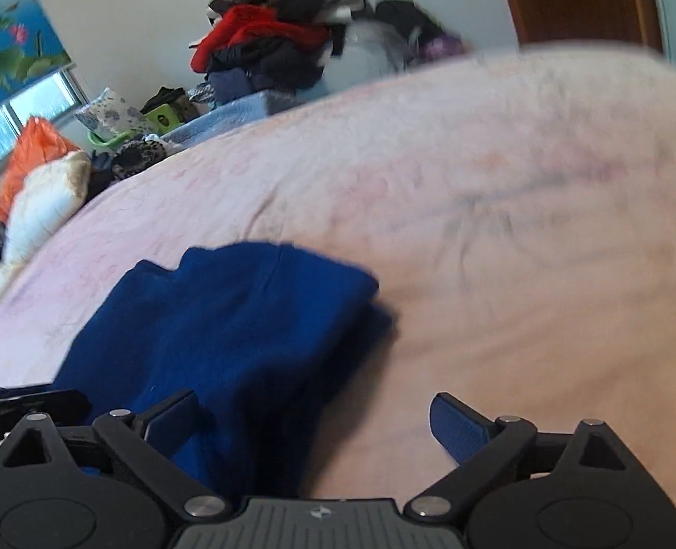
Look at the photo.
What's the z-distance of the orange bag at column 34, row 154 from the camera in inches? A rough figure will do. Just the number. 37
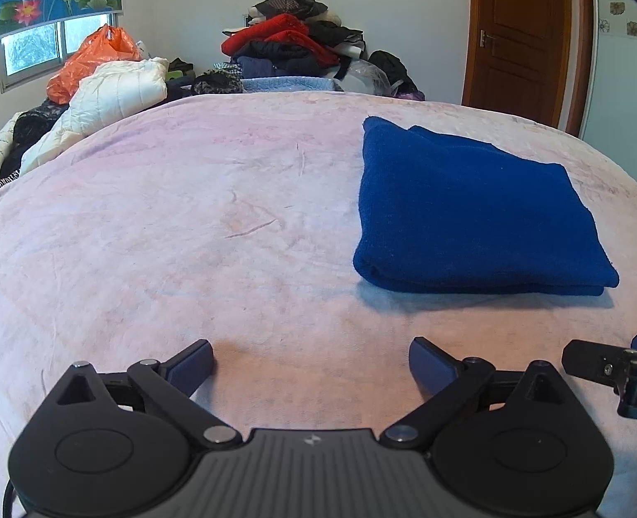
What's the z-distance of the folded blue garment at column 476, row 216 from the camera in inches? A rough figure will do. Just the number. 7
